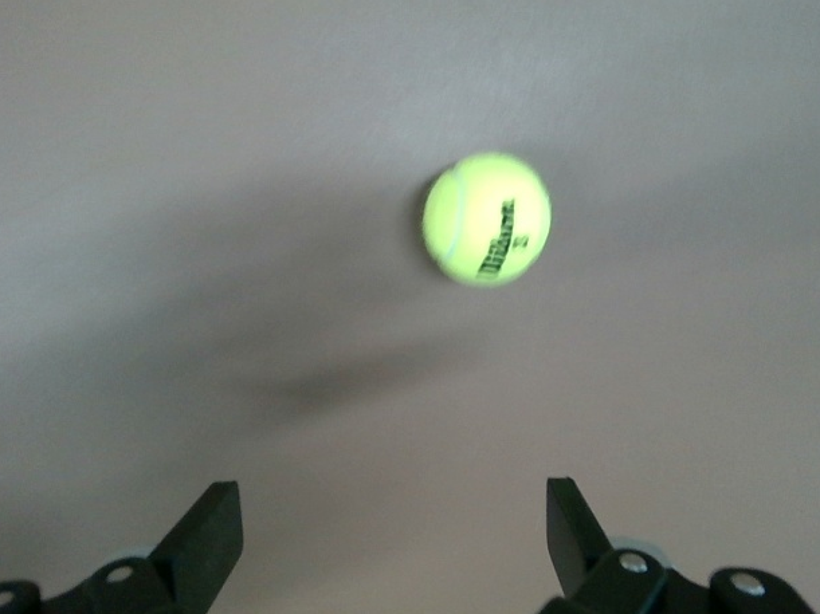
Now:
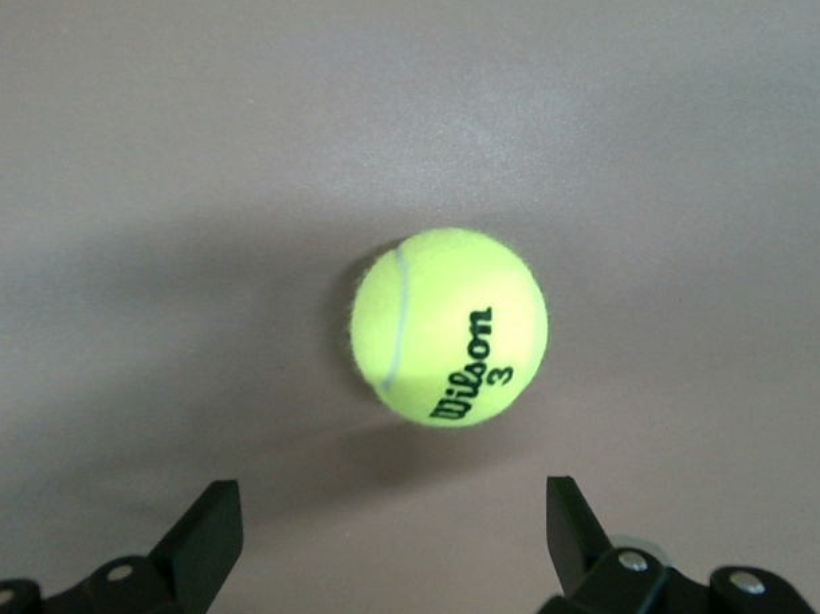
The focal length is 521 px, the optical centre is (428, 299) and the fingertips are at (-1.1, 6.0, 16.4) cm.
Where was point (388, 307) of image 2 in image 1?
[450, 205]
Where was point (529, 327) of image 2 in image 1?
[538, 212]
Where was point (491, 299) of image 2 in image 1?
[515, 193]
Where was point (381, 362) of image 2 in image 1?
[447, 239]
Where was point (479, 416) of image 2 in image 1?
[506, 274]
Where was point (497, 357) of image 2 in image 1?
[518, 230]
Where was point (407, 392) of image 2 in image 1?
[463, 256]
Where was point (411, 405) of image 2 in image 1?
[466, 265]
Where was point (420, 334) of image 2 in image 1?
[471, 218]
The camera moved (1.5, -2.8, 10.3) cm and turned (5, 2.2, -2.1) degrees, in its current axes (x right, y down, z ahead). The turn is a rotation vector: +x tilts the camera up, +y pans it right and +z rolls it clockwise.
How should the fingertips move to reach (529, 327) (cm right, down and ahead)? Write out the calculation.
Match in image 1: (538, 212)
Lens distortion: small
Without the rotation = (538, 212) rotated by (-5, -2.2, 2.1) degrees = (518, 262)
Shift in y = 262 - 327 = -65 px
Pixels from centre = 262 - 299 = -37 px
Depth = (focal length * move down - pixels from centre * move ahead) / shift = (521 * (-2.8) - (-37) * 10.3) / (-65) = (-1458.8 - (-381.1)) / (-65) = -1077.7 / (-65) = 16.6 cm
Right of the camera = (x - centre x) * depth / focal length = (529 - 428) * 16.6 / 521 = 3.2 cm
Down from the camera = (y - centre y) * depth / focal length = (327 - 299) * 16.6 / 521 = 0.9 cm
Offset = (right, down, depth) - fingertips = (3.2, 0.9, 16.6) - (-1.1, 6.0, 16.4) = (4.3, -5.1, 0.2) cm
Would the fingertips close on that exact spot? no
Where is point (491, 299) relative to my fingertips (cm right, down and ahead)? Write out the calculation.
Match in image 1: (515, 193)
Lens distortion: small
Without the rotation = (515, 193) rotated by (-5, -2.2, 2.1) degrees = (496, 243)
Shift in y = 243 - 299 = -56 px
Pixels from centre = 243 - 299 = -56 px
Depth = (focal length * move down - pixels from centre * move ahead) / shift = (521 * (-2.8) - (-56) * 10.3) / (-56) = (-1458.8 - (-576.8)) / (-56) = -882 / (-56) = 15.8 cm
Right of the camera = (x - centre x) * depth / focal length = (491 - 428) * 15.8 / 521 = 1.9 cm
Down from the camera = (y - centre y) * depth / focal length = (299 - 299) * 15.8 / 521 = 0.0 cm
Offset = (right, down, depth) - fingertips = (1.9, 0.0, 15.8) - (-1.1, 6.0, 16.4) = (3.0, -6.0, -0.6) cm
Would the fingertips close on that exact spot? no
